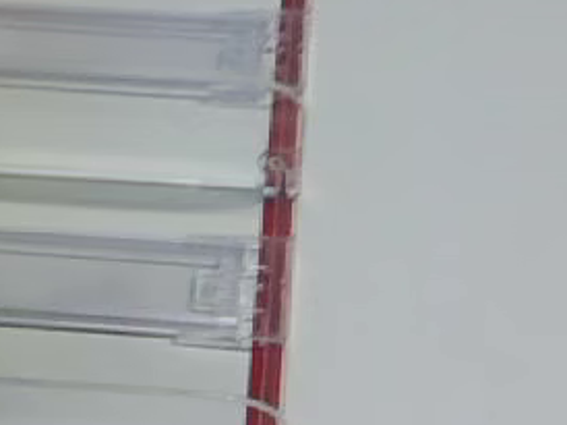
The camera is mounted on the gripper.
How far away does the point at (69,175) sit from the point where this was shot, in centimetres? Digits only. 36.1
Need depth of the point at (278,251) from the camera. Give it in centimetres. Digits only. 34.7
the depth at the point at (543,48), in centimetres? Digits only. 40.5
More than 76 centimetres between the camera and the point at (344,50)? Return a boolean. False
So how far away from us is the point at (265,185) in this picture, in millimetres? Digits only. 363
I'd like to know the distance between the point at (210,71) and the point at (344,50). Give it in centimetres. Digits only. 5.4
